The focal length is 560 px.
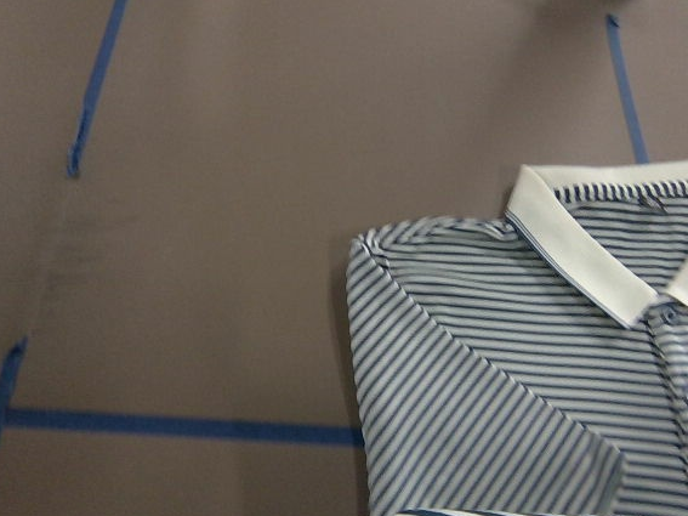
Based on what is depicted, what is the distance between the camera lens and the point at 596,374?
1.088ft

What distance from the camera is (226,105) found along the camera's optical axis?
40.6cm

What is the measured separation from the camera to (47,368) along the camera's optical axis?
1.039ft

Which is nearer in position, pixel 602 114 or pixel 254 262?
pixel 254 262

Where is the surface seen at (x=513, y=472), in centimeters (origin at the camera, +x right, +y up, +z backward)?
(9.1, -11.5, -30.2)

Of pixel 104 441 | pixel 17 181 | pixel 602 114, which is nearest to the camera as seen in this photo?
pixel 104 441

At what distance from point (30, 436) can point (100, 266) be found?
101mm

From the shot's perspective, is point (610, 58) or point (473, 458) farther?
point (610, 58)

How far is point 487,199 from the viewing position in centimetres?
38.7

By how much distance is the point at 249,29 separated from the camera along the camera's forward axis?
439 millimetres

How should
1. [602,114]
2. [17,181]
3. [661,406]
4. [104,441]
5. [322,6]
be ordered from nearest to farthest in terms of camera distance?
[104,441], [661,406], [17,181], [602,114], [322,6]

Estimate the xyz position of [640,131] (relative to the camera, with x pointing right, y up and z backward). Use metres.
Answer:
(0.226, 0.097, -0.425)

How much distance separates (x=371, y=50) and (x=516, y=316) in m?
0.235

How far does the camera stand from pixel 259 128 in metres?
0.399

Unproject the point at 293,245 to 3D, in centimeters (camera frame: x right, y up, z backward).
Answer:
(-3.2, 0.8, -36.0)

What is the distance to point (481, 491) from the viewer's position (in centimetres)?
29.7

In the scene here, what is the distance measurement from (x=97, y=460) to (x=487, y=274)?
246 millimetres

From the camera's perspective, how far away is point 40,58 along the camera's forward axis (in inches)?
16.24

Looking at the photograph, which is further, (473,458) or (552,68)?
(552,68)

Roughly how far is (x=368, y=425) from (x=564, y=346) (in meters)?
0.130

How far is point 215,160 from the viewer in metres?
0.385

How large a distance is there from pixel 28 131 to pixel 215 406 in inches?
9.05
